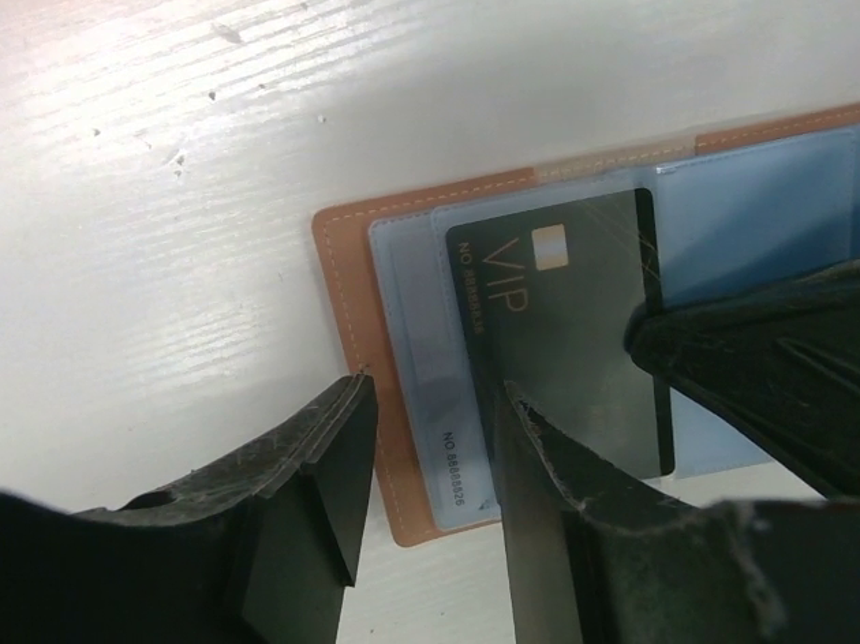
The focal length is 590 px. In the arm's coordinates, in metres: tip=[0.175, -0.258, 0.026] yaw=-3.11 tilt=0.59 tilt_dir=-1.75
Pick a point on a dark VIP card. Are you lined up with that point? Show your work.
Dark VIP card: pixel (552, 274)
Going straight down, the gripper lands at: (426, 367)
Error right in the image ~ 0.034 m
Error up in the image ~ 0.025 m
Image right, in the arm's axes = (cos(yaw), sin(yaw)) = (cos(-3.11), sin(-3.11)) = (-1.000, -0.032)
Image up, in the arm's axes = (-sin(yaw), cos(yaw)) = (0.032, -1.000)
Move = error right * image right + error up * image up = 0.034 * (-1.000, -0.032) + 0.025 * (0.032, -1.000) = (-0.033, -0.026) m
Target = tip + move = (0.175, -0.258) + (-0.033, -0.026) = (0.142, -0.284) m
Distance to move = sqrt((-0.033)**2 + (-0.026)**2) = 0.042 m
Lined up (within 0.02 m)? 0.042 >= 0.02, so no
